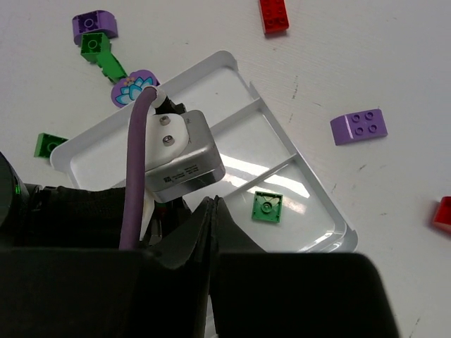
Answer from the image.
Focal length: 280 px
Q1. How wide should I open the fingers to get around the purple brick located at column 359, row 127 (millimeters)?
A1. 35 millimeters.

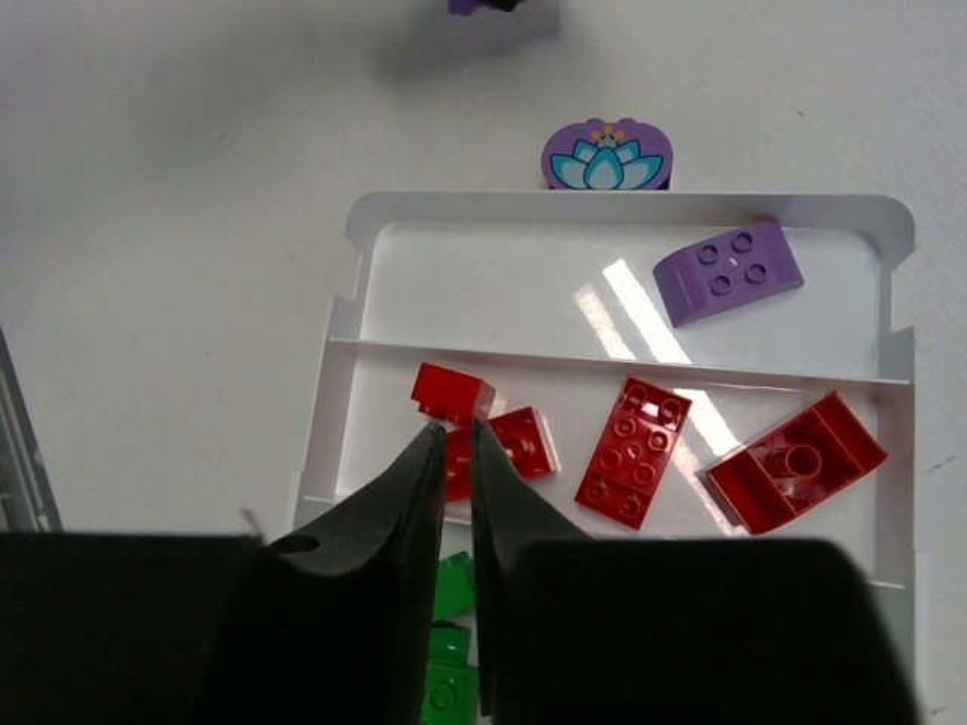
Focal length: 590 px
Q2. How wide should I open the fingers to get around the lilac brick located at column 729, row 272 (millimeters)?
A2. 35 millimeters.

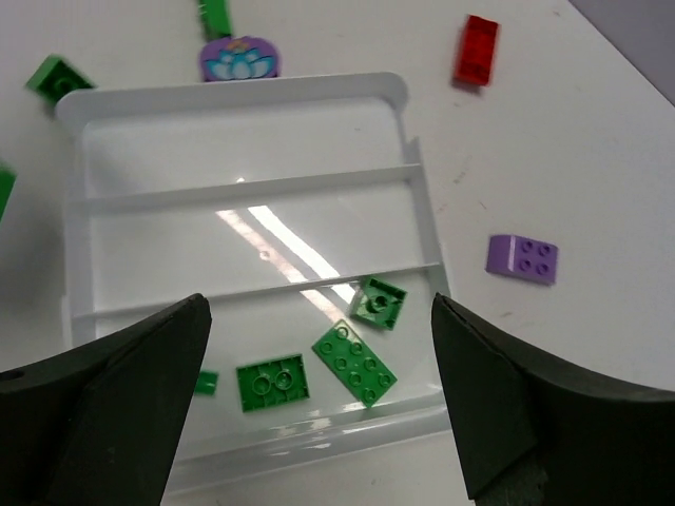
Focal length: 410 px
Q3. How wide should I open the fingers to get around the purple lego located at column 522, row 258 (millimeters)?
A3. 35 millimeters.

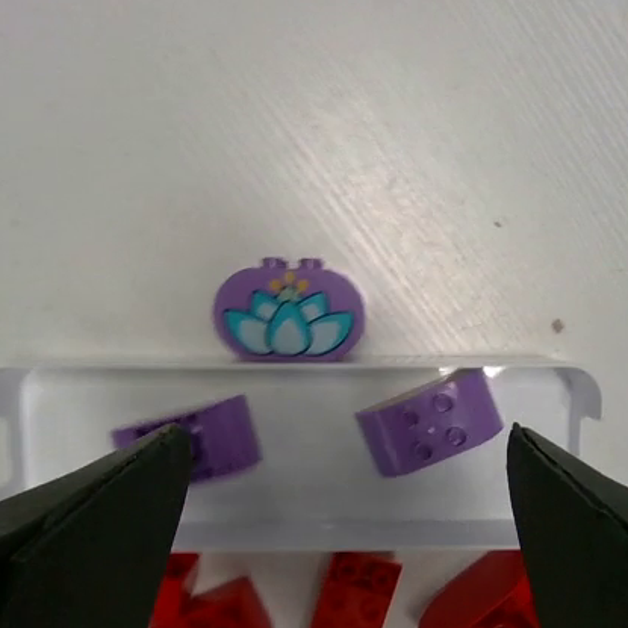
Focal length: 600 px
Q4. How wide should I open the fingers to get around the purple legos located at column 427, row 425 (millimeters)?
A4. 32 millimeters.

